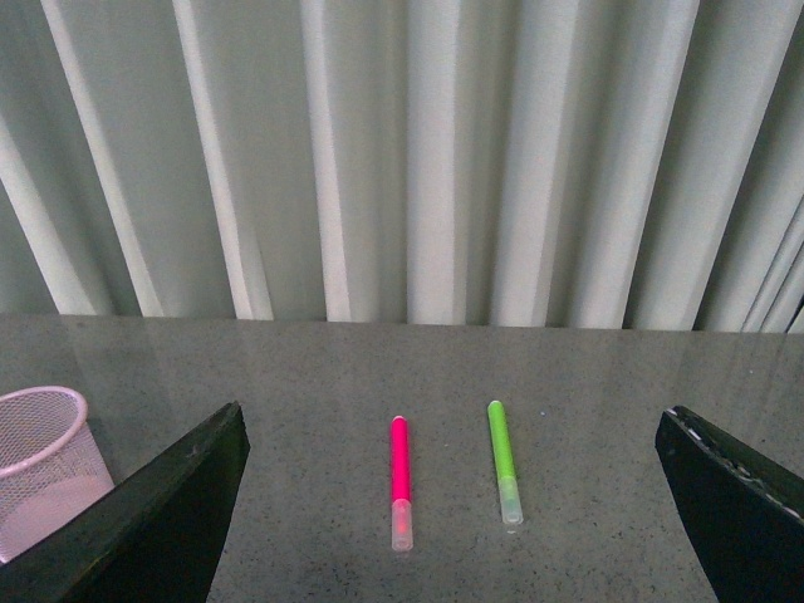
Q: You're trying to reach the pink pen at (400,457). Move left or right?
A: left
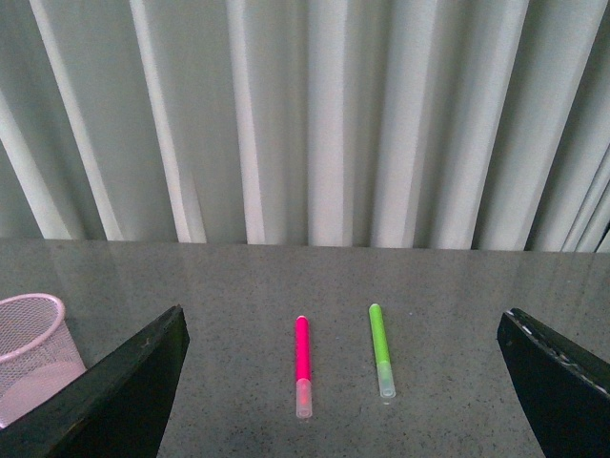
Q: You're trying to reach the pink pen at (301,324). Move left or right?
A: left
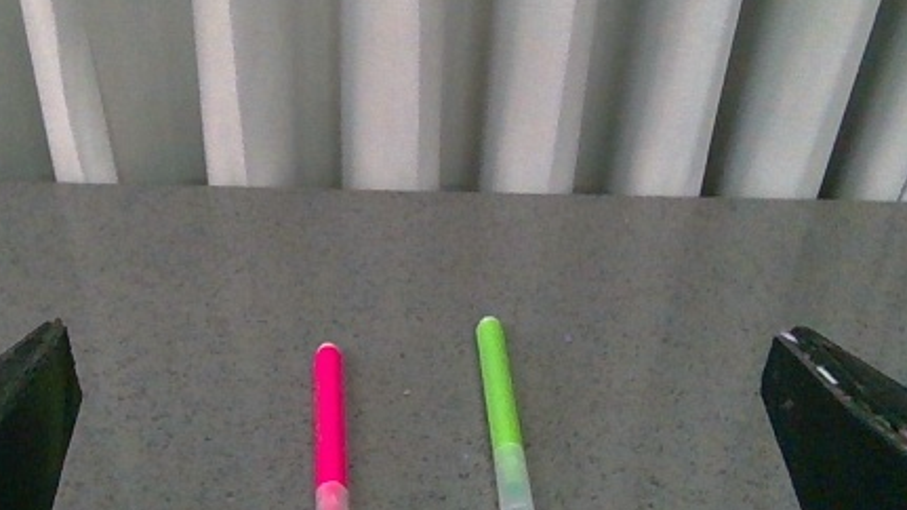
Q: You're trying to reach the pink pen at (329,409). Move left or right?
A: left
